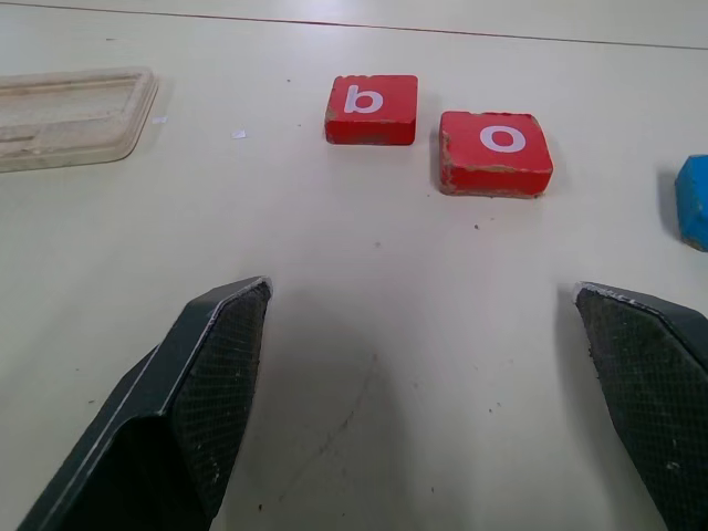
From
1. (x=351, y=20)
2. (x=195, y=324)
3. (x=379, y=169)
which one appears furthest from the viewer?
(x=351, y=20)

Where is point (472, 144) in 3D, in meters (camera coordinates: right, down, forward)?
(0.036, -0.035, 0.127)

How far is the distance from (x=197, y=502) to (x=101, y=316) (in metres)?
0.06

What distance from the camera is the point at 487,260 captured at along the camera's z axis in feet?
0.38

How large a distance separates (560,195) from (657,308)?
0.06m

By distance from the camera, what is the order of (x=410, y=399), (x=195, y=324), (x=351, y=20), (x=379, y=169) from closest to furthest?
(x=195, y=324), (x=410, y=399), (x=379, y=169), (x=351, y=20)

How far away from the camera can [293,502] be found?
82 mm

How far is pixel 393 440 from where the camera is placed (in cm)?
9.0

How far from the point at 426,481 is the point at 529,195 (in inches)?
3.31

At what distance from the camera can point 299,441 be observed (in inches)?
3.53

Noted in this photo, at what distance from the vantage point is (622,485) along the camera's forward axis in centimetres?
8.3

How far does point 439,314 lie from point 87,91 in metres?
0.16

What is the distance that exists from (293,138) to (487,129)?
0.212 ft

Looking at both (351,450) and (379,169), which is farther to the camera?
(379,169)

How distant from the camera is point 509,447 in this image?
88 mm

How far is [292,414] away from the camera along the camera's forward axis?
0.09 meters

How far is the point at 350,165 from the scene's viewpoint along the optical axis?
14.2cm

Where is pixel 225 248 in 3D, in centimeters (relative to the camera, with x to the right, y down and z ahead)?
(-3.4, -0.5, 12.2)

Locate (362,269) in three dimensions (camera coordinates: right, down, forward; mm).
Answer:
(4, 1, 116)

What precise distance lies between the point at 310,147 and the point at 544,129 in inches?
3.17

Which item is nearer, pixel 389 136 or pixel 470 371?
pixel 470 371

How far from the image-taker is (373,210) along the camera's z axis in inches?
5.09
